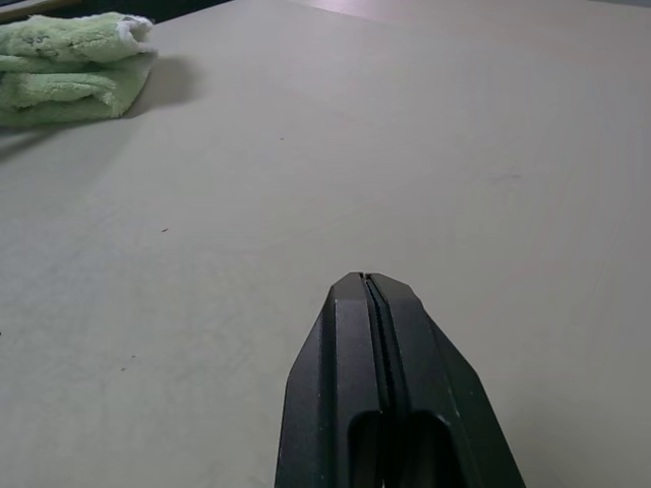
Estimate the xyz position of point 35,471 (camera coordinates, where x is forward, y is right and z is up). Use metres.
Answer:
(0.144, -0.103, -0.082)

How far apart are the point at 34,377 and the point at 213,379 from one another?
0.08 metres

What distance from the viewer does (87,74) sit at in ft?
1.12

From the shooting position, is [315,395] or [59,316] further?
[59,316]

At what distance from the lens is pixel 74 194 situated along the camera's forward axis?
0.27 meters

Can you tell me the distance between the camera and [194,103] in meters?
0.35

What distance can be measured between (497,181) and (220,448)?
189 millimetres

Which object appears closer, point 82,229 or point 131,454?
point 131,454

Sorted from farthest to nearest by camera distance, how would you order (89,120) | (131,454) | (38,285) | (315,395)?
(89,120) > (38,285) > (131,454) > (315,395)

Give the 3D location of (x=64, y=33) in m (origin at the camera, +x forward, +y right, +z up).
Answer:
(0.335, -0.215, 0.178)

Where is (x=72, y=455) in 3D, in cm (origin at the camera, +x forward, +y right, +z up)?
(14.7, -9.1, -7.9)

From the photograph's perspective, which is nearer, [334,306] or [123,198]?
[334,306]

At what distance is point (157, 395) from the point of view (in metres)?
0.16

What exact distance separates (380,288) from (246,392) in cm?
10.0

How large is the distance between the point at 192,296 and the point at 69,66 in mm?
281

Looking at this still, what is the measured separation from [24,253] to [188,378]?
0.467 ft

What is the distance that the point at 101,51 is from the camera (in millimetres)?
338

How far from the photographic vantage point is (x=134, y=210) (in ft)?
0.81

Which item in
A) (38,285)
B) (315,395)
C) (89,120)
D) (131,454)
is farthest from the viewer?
(89,120)

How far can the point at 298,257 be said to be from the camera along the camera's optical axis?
7.77 inches

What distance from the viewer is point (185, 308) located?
0.623 ft

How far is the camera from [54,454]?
0.15m

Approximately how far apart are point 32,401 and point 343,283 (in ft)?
0.52
